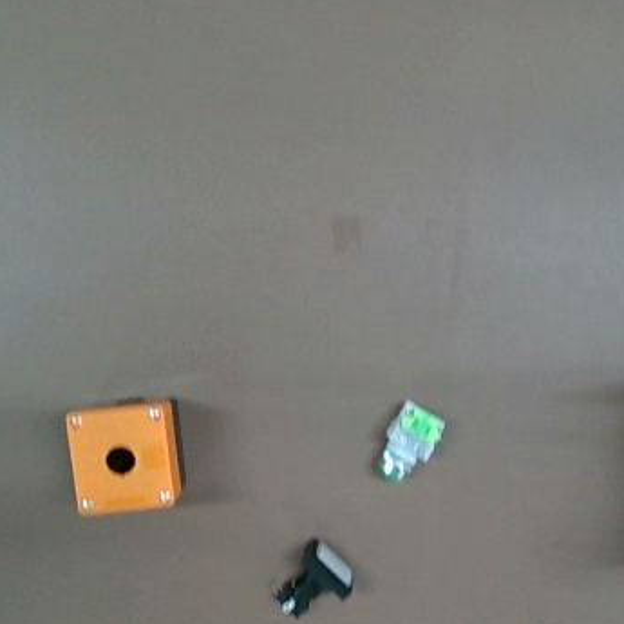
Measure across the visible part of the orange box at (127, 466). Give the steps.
Real size ≈ 8.0 cm
Endpoints: (119, 404), (133, 510)
Size in pixels = sqrt((133 - 119)^2 + (510 - 404)^2) = 107 px
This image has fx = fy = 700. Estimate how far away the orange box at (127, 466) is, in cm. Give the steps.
Distance from the camera = focal length * real size / size in pixels = 700 * 8.0 / 107 = 52.3 cm
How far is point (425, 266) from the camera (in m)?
0.594
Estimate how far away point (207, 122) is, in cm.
56.0
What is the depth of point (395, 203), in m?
0.585
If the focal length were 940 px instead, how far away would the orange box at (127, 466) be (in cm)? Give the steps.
Distance from the camera = focal length * real size / size in pixels = 940 * 8.0 / 107 = 70.3 cm
